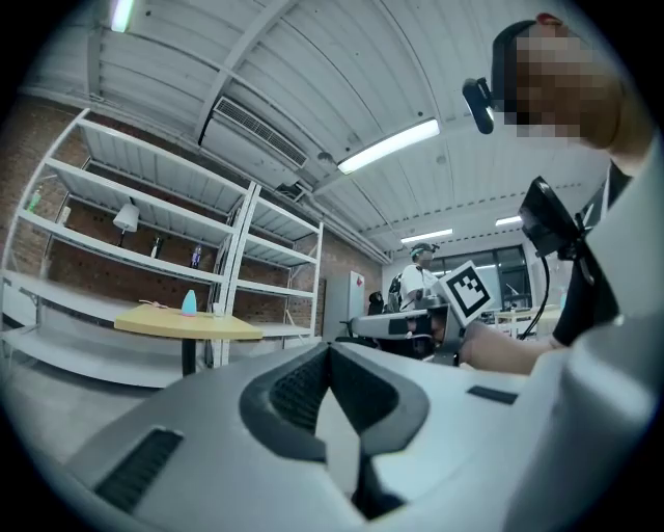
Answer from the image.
distance to point (379, 200) minus distance to the teal container at (189, 303) - 2.13 meters
sensor-to-point (308, 184) distance - 2.33 meters
point (457, 194) depth - 2.30 meters
